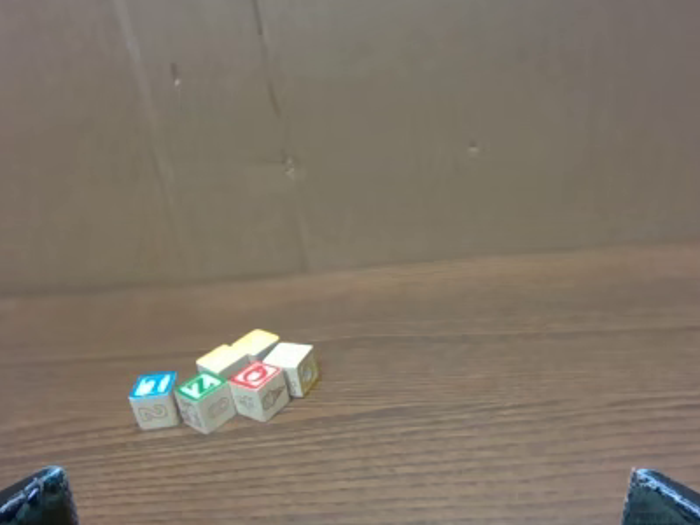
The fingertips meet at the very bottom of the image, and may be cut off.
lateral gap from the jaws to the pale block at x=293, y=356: 4.2 cm left
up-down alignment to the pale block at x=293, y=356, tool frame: 15.4 cm down
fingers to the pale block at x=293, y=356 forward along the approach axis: 30.4 cm
